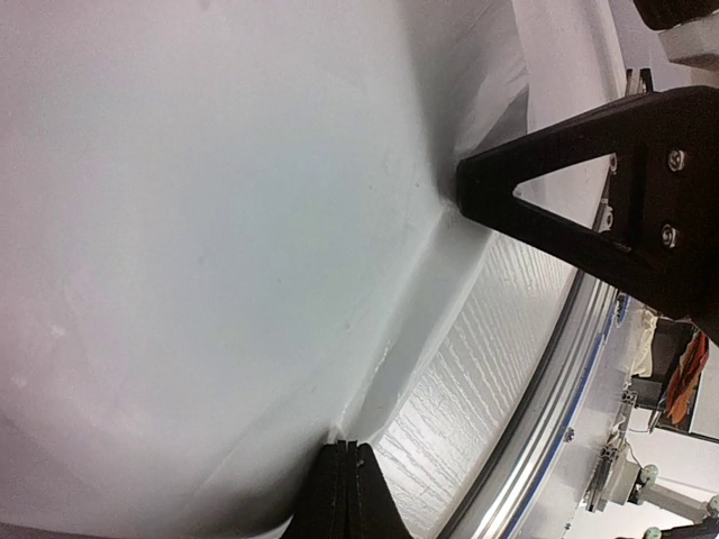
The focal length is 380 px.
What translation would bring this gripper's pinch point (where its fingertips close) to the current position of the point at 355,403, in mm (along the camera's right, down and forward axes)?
(1, -14, 5)

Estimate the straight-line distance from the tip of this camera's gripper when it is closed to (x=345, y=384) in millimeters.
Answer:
20

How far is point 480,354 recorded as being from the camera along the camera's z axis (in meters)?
0.143

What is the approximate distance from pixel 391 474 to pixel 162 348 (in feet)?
0.300

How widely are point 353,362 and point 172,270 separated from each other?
52mm

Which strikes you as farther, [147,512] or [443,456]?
[443,456]

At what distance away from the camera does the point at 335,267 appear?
88 millimetres

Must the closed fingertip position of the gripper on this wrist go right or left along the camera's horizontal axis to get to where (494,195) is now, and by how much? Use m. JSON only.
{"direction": "right", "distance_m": 0.040}

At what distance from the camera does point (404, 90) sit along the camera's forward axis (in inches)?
3.76

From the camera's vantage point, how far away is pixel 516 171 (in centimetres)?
9.5

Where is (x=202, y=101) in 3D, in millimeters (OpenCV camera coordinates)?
(-27, -30, 62)

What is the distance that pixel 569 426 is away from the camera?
0.223 meters

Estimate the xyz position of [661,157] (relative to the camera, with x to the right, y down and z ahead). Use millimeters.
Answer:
(86, -29, 79)

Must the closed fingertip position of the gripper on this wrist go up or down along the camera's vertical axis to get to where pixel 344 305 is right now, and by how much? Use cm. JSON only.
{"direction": "up", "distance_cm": 4.1}

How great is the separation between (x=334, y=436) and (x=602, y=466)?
71.8 cm

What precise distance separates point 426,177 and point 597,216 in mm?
227

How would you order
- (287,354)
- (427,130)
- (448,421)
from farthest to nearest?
(448,421), (427,130), (287,354)

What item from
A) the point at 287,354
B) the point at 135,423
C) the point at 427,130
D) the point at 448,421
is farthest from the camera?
the point at 448,421

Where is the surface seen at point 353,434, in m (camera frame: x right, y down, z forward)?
(0.001, 0.048, 0.100)

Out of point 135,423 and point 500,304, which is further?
point 500,304

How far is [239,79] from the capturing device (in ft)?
0.218

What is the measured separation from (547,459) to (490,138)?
0.682ft

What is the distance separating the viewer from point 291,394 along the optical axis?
0.084 metres

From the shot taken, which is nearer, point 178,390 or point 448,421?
point 178,390

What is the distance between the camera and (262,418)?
0.262 feet

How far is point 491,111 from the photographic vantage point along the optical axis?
0.417 ft

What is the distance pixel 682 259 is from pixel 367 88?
0.096 metres
